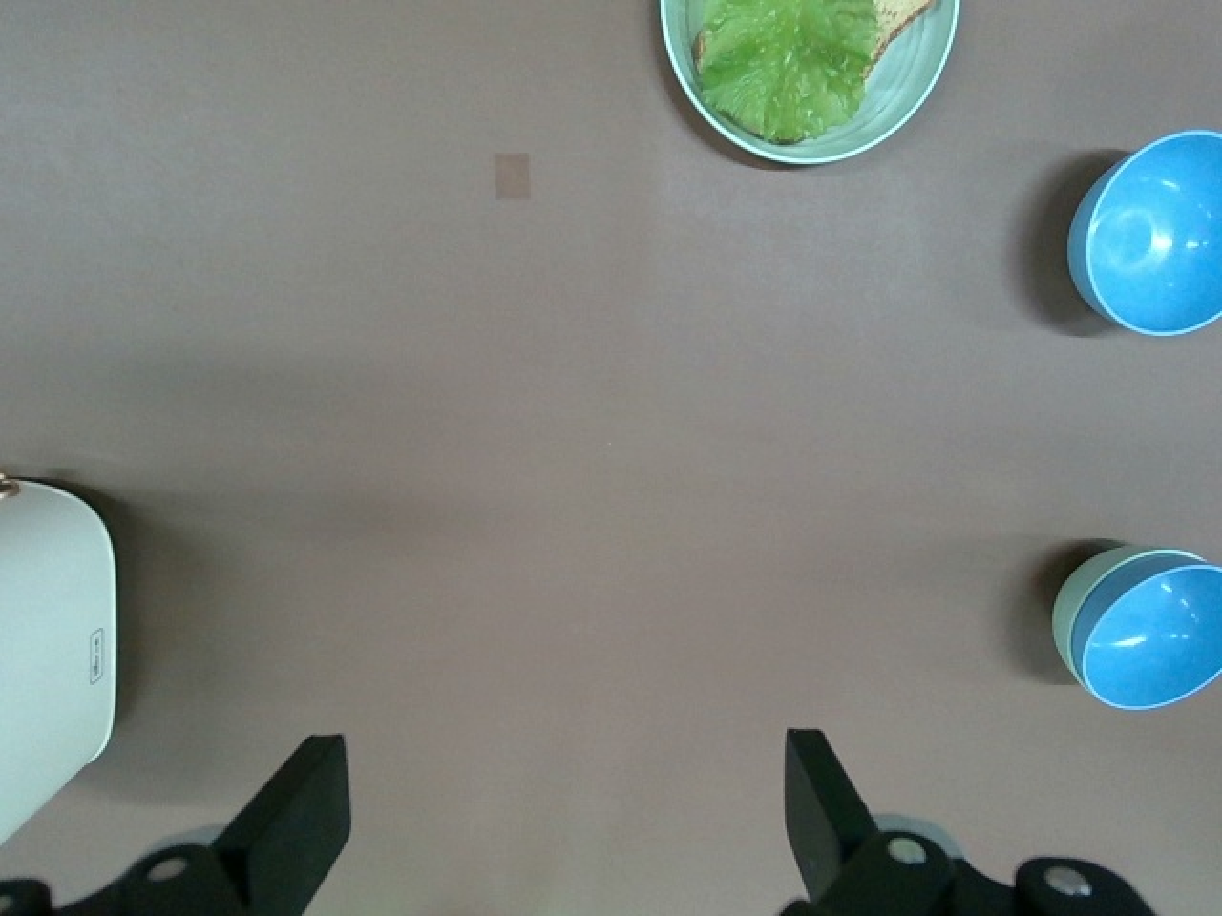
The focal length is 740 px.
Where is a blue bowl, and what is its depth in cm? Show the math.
Location: (1148, 224)
Edges: (1144, 147), (1144, 333)
Apparent size = 333 − 147 = 186 px
Actual size ≈ 12.6 cm
Depth = focal length × actual size / apparent size = 740 × 12.6 / 186 = 50.1 cm
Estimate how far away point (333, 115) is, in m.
0.493
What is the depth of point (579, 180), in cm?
51.4
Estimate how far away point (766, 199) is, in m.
0.526
